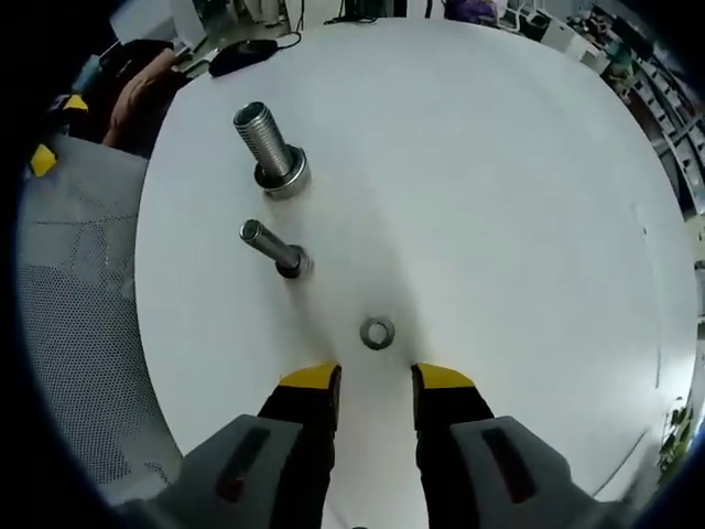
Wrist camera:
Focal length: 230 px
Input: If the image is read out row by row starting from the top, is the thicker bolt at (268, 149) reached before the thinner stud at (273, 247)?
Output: yes
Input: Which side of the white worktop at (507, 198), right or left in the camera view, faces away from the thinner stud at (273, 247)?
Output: right
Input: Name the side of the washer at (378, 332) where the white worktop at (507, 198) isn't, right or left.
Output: left
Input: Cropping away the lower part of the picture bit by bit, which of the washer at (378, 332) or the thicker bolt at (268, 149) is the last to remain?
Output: the thicker bolt
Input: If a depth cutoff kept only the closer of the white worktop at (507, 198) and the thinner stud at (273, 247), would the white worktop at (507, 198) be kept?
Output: no
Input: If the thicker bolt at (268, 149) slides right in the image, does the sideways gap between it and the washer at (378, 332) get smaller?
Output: yes
